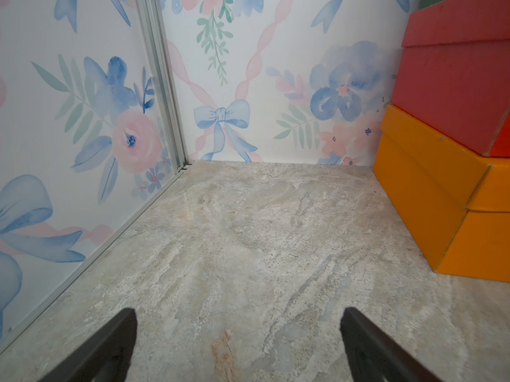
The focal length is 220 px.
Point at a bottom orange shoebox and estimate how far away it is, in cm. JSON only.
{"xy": [471, 203], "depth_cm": 18.3}
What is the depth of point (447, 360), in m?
0.163
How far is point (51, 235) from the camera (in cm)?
29.2
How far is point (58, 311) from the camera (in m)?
0.222
